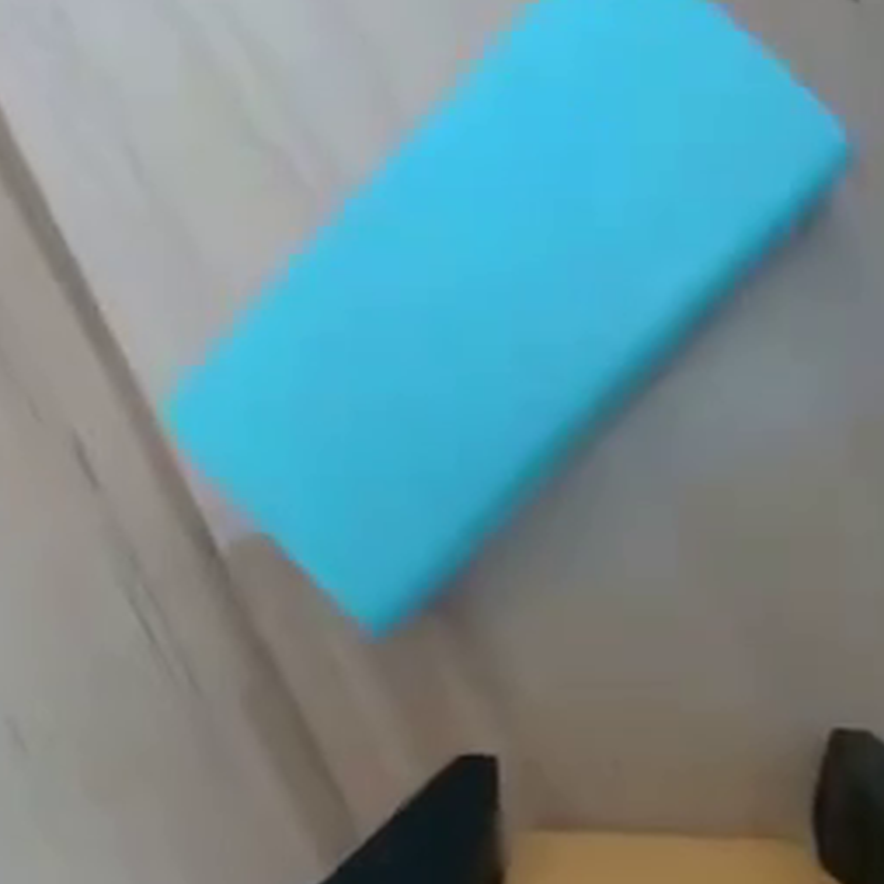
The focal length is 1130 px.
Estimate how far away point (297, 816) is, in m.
0.114
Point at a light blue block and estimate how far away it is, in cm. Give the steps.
Location: (624, 154)
Edges: (388, 169), (618, 392)
Size in the image = sqrt((618 - 388)^2 + (392 - 169)^2) = 320 px
True size ≈ 2.6 cm
Distance = focal length * true size / size in the image = 1130 * 2.6 / 320 = 9.2 cm
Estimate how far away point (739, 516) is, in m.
0.106
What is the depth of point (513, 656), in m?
0.110
